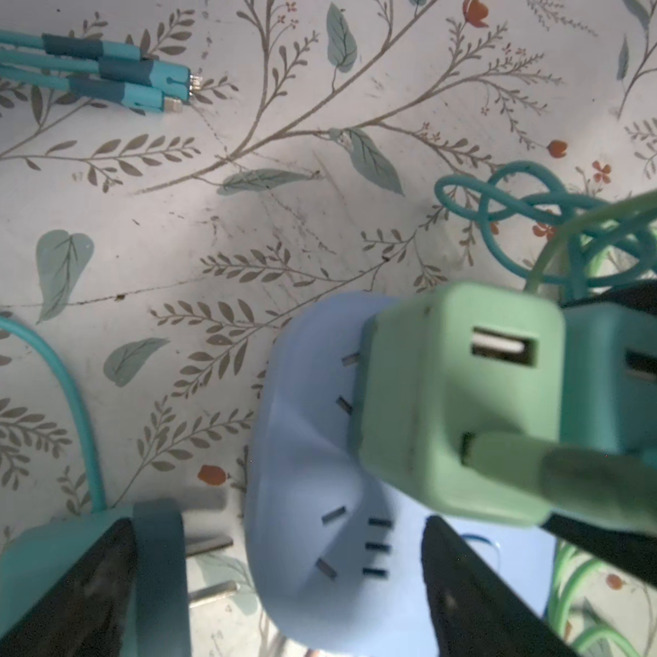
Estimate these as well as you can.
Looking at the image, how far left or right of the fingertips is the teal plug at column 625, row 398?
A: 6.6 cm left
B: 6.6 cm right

B

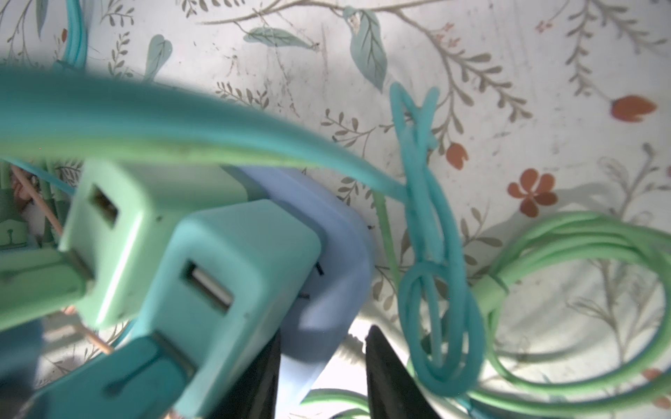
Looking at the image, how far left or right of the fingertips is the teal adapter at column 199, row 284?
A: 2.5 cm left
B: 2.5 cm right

A

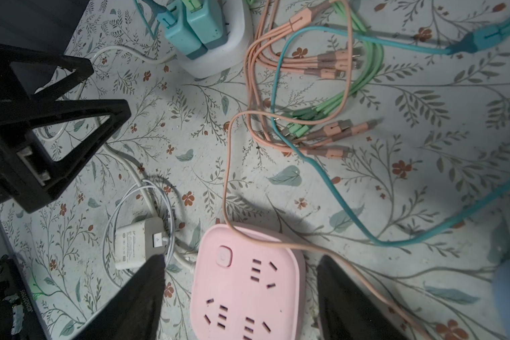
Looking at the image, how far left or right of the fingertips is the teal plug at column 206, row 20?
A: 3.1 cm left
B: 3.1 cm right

A

